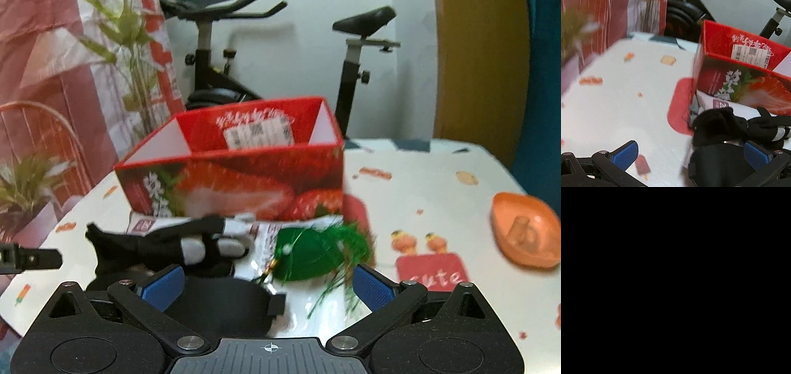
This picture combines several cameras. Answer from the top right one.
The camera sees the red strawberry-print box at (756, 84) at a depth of two hundred eighty-five millimetres.
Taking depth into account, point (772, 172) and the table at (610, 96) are three hundred thirty-eight millimetres apart.
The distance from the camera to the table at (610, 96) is three hundred forty-one millimetres.
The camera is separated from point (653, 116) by three hundred seventeen millimetres.
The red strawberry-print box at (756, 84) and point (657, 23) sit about six hundred fifty-five millimetres from each other.
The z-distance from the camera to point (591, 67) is four hundred nine millimetres.
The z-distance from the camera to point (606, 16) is four hundred eight millimetres.
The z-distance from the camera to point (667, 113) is three hundred twenty-nine millimetres.
